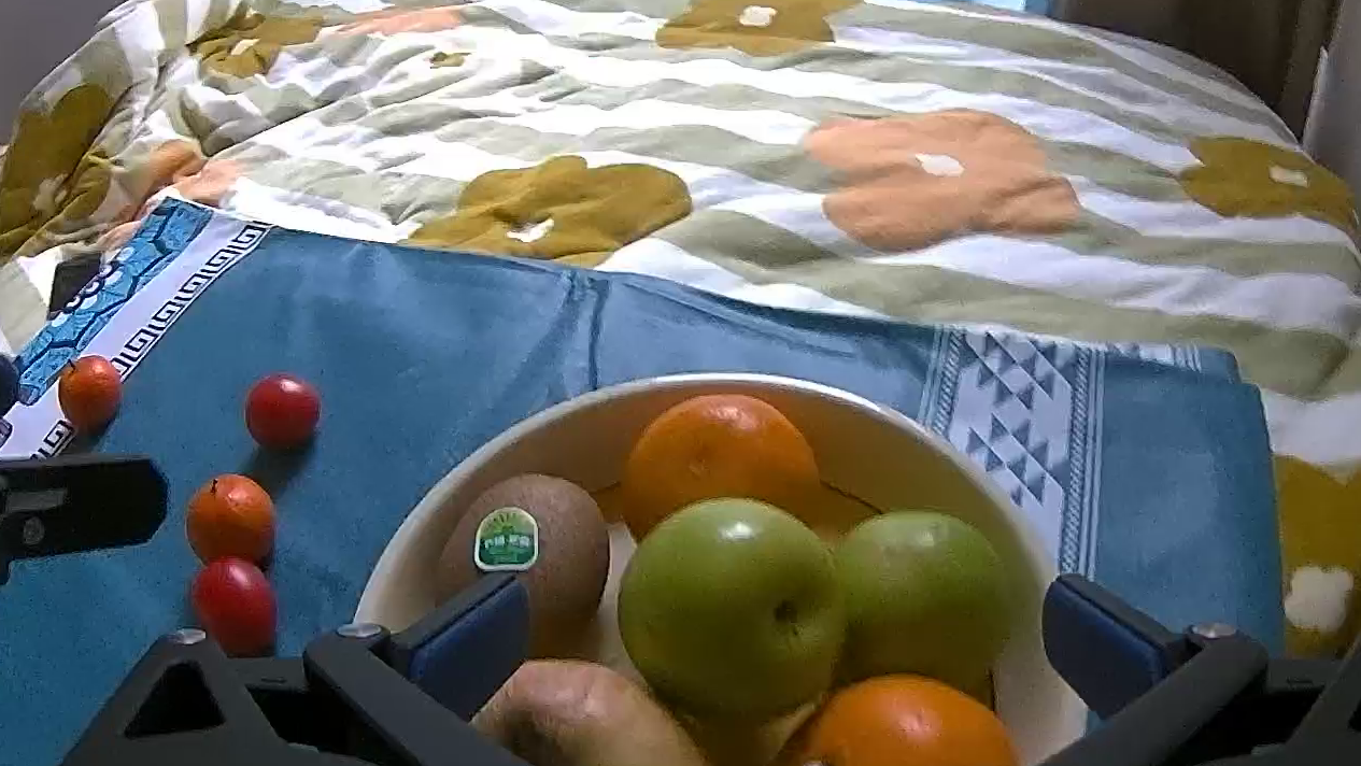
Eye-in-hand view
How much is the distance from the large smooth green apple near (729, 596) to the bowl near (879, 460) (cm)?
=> 9.8
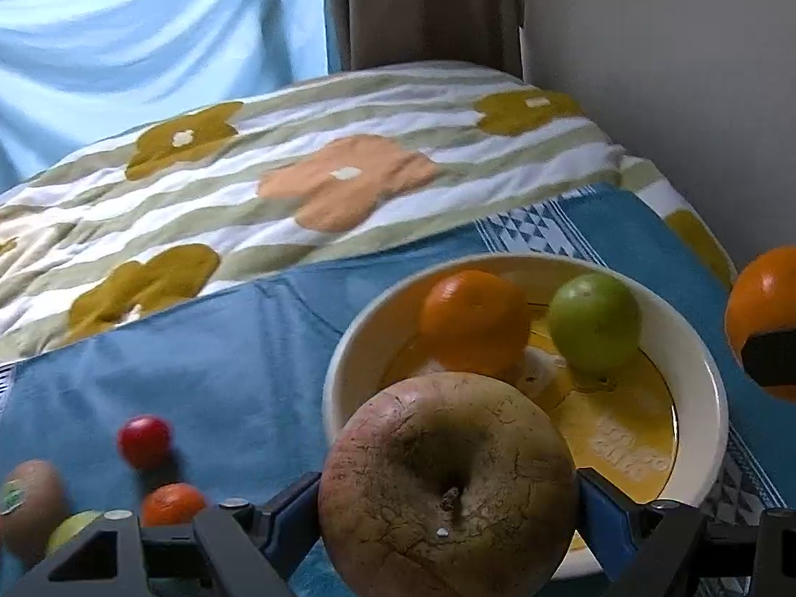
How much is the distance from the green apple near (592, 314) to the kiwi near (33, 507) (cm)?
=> 31.9
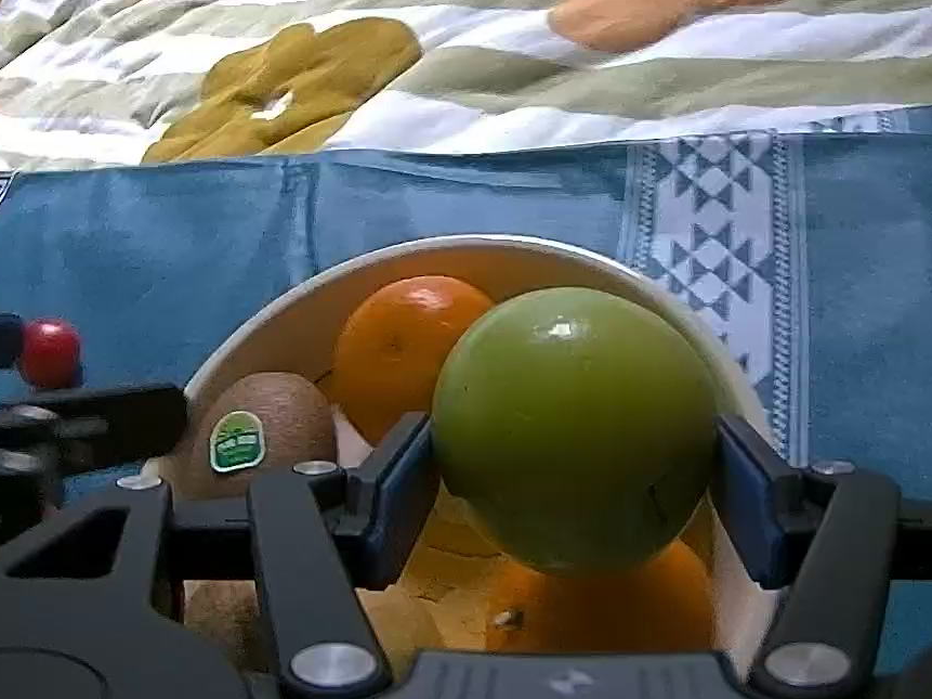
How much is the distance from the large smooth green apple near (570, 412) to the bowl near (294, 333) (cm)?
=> 18.5
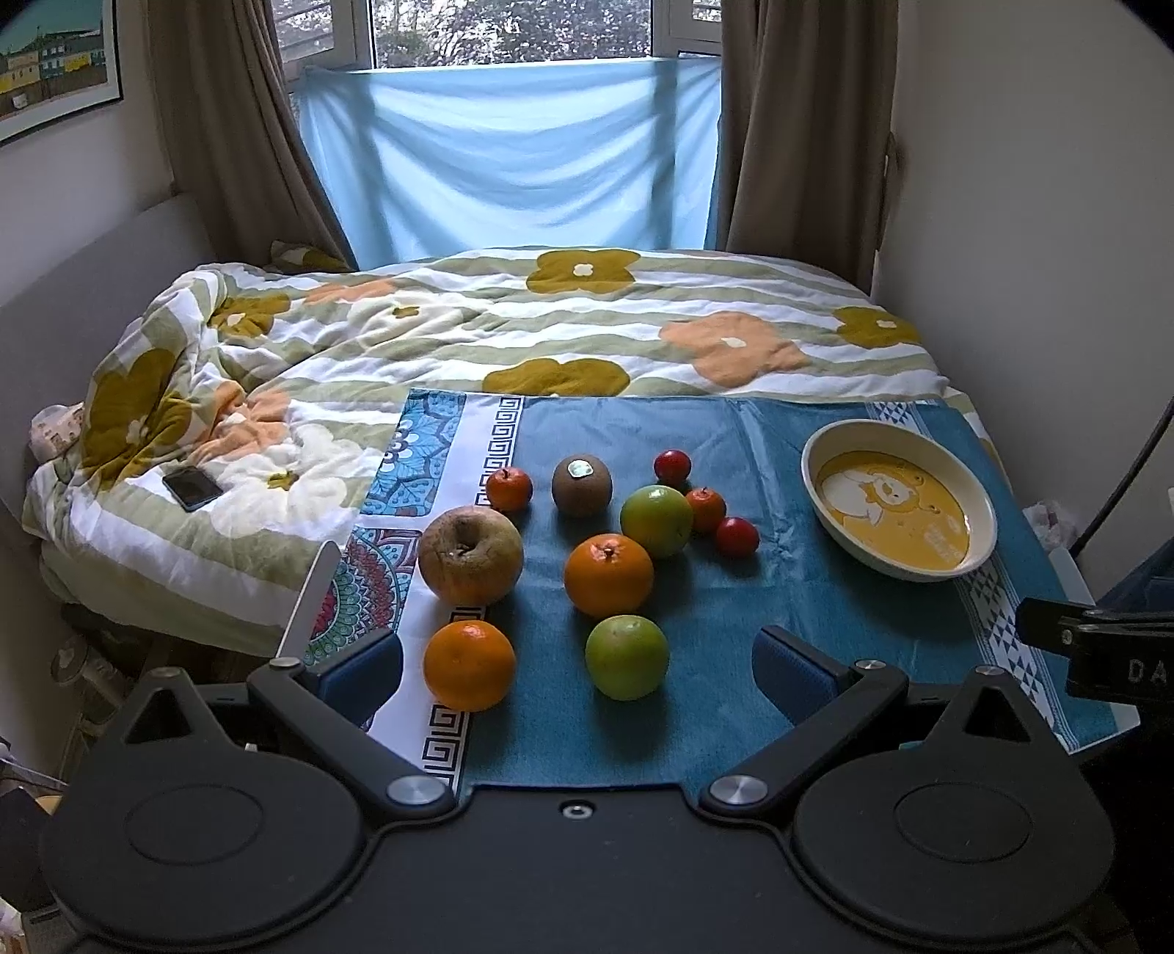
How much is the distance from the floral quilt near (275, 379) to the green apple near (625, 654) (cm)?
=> 102.9
